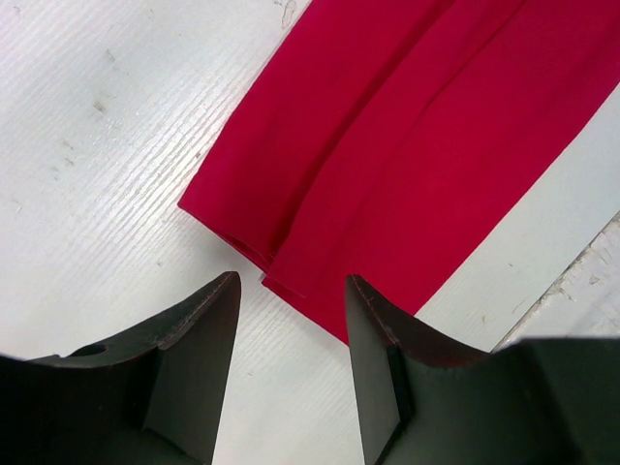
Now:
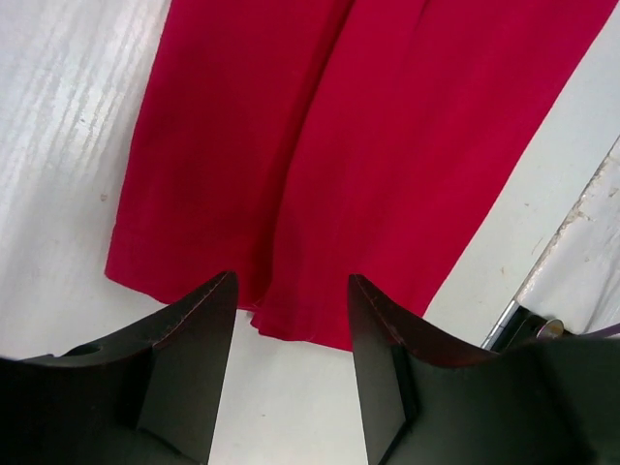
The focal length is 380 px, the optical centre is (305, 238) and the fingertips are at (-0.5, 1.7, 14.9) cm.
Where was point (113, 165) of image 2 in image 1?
[211, 136]
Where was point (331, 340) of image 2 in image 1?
[323, 319]
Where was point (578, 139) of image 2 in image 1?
[560, 223]
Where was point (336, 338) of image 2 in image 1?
[331, 322]
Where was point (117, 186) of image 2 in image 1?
[208, 149]
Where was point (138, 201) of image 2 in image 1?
[217, 160]
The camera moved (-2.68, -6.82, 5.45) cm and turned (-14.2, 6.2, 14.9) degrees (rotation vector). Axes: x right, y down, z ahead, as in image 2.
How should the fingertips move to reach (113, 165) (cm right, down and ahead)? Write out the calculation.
In image 1: (211, 136)
Lens distortion: small
Corrected for the turn = (211, 136) rotated by (14.2, -6.2, -14.9) degrees = (114, 59)
Parallax in y = 59 − 165 = -106 px
Pixels from centre = 59 − 238 = -179 px
Depth = (focal length × move down − pixels from centre × move ahead) / parallax = (380 × (-6.82) − (-179) × 5.45) / (-106) = (-2591.6 − (-975.55)) / (-106) = -1616.05 / (-106) = 15.2 cm
Right of the camera = (x − centre x) × depth / focal length = (113 − 305) × 15.2 / 380 = -7.7 cm
Down from the camera = (y − centre y) × depth / focal length = (165 − 238) × 15.2 / 380 = -2.9 cm
Offset = (right, down, depth) − fingertips = (-7.7, -2.9, 15.2) − (-0.5, 1.7, 14.9) = (-7.2, -4.6, 0.3) cm
Between the fingers? no
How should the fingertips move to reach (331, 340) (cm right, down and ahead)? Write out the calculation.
In image 1: (323, 319)
Lens distortion: small
Corrected for the turn = (323, 319) rotated by (14.2, -6.2, -14.9) degrees = (290, 223)
Parallax in y = 223 − 340 = -117 px
Pixels from centre = 223 − 238 = -15 px
Depth = (focal length × move down − pixels from centre × move ahead) / parallax = (380 × (-6.82) − (-15) × 5.45) / (-117) = (-2591.6 − (-81.75)) / (-117) = -2509.85 / (-117) = 21.5 cm
Right of the camera = (x − centre x) × depth / focal length = (331 − 305) × 21.5 / 380 = 1.5 cm
Down from the camera = (y − centre y) × depth / focal length = (340 − 238) × 21.5 / 380 = 5.8 cm
Offset = (right, down, depth) − fingertips = (1.5, 5.8, 21.5) − (-0.5, 1.7, 14.9) = (2.0, 4.1, 6.6) cm
Between the fingers? no
